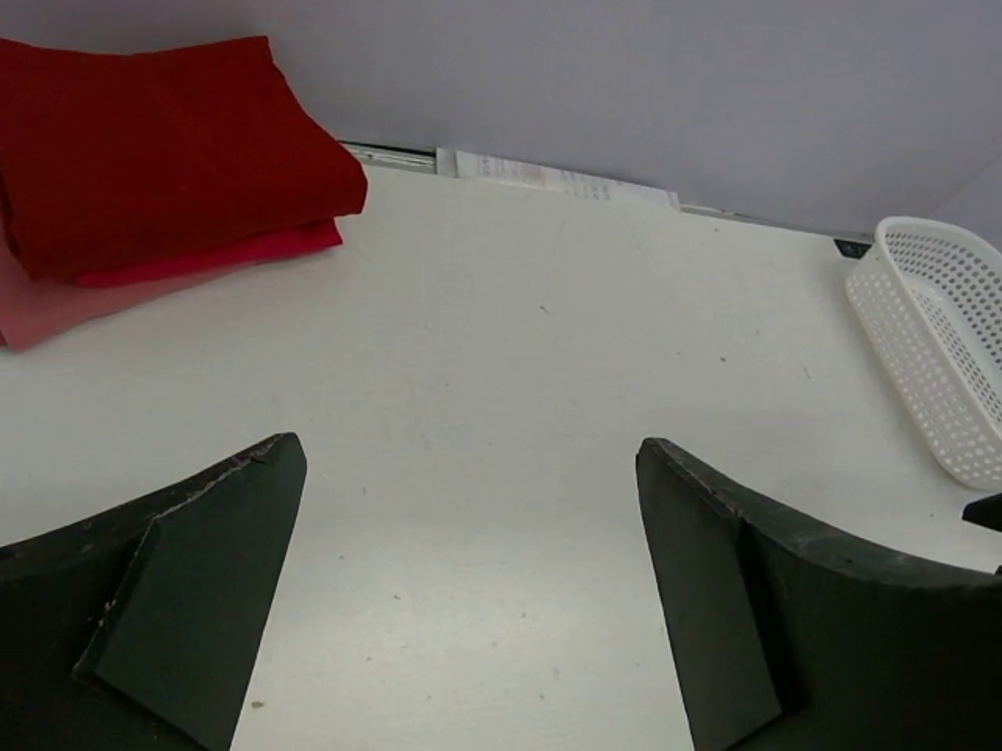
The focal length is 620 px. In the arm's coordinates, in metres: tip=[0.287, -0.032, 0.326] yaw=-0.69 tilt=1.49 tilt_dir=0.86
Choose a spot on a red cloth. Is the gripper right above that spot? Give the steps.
Red cloth: pixel (147, 157)
Spot straight below the gripper: (328, 666)
Gap right in the picture ≈ -0.189 m
Gap up in the picture ≈ 0.309 m
Picture right, in the arm's axes = (cos(yaw), sin(yaw)) = (cos(-0.69), sin(-0.69)) = (0.771, -0.637)
Picture up, in the arm's axes = (-sin(yaw), cos(yaw)) = (0.637, 0.771)
Move = gap right × picture right + gap up × picture up = -0.189 × (0.771, -0.637) + 0.309 × (0.637, 0.771) = (0.051, 0.359) m
Target = tip + move = (0.287, -0.032) + (0.051, 0.359) = (0.338, 0.327) m
Distance to move = √(0.051² + 0.359²) = 0.363 m
Lined up (within 0.02 m)? 0.363 ≥ 0.02, so no
